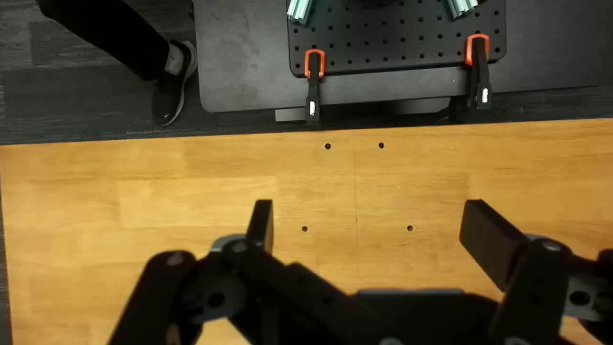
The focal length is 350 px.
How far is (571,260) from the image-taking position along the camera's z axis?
111 millimetres

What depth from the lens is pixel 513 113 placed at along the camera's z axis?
4.216ft

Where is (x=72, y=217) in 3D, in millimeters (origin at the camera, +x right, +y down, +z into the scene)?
(-397, 76, 599)

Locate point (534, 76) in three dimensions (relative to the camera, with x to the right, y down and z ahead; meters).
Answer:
(0.340, -0.144, 0.526)

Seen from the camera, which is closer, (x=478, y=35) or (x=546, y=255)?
(x=546, y=255)

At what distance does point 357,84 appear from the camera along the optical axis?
0.540 m

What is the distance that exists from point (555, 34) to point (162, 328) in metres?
0.642

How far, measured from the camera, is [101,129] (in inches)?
56.00

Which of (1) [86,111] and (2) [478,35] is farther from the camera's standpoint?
(1) [86,111]

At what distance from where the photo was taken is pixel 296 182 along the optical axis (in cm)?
55.3

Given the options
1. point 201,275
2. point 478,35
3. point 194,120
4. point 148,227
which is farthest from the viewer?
point 194,120

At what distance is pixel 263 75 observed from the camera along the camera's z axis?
1.850 ft

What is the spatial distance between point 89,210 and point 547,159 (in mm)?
723

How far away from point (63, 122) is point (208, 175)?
122.4 cm

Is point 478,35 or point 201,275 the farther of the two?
point 478,35

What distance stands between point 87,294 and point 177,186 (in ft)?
0.813

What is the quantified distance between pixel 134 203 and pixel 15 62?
1365mm

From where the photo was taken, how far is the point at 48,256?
23.90 inches

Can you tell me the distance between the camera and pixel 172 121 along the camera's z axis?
4.421ft

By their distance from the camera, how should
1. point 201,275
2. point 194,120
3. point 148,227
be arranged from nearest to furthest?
point 201,275, point 148,227, point 194,120

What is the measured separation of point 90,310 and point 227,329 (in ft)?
0.801

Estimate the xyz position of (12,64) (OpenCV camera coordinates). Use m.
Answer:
(-1.212, -0.446, 1.463)

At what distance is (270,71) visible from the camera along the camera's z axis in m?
0.562
